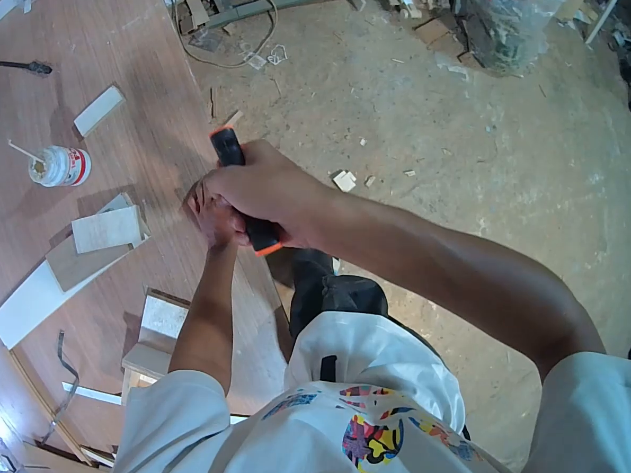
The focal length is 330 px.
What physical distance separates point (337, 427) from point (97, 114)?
0.688m

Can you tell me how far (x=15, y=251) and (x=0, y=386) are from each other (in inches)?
19.73

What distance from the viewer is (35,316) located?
1.829ft

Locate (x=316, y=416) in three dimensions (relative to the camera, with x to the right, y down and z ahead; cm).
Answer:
(0.5, 15.4, 25.1)

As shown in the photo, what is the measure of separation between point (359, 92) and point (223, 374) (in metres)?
1.296

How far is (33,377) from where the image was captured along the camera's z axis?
1.901 ft

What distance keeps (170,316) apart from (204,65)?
1.138 meters

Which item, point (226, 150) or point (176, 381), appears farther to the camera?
point (176, 381)

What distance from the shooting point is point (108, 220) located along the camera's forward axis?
51.9 cm

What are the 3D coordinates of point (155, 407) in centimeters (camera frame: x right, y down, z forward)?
(-15.1, 16.5, 25.6)

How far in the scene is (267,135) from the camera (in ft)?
4.277

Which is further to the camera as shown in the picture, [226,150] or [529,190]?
[529,190]

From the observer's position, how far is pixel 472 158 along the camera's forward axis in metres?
1.428

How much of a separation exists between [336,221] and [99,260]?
55.6 cm

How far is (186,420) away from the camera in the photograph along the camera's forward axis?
0.248 metres

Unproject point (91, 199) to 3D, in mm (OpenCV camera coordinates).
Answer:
(-459, -90, 562)

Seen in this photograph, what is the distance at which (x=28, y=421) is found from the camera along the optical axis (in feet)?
1.940

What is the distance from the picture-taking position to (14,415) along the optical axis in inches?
23.09

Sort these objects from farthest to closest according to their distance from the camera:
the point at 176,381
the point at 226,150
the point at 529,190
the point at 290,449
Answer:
the point at 529,190 → the point at 176,381 → the point at 226,150 → the point at 290,449

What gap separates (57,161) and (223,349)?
0.448 m

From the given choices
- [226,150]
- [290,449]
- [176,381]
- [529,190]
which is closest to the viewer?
[290,449]

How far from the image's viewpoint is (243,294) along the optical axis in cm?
62.8
